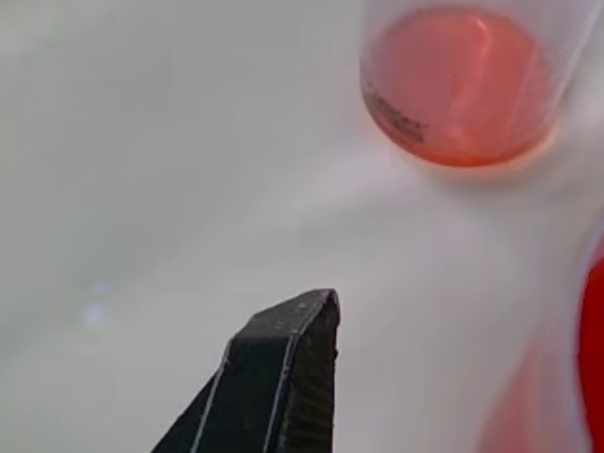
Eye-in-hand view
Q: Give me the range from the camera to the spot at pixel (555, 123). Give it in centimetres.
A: 24.2
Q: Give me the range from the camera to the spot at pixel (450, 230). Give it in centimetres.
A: 22.7
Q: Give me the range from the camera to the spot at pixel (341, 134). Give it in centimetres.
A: 24.5
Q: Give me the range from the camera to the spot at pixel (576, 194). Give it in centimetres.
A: 23.0
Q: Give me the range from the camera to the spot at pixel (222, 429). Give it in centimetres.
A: 6.8
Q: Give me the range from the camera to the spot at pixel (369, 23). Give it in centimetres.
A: 24.0
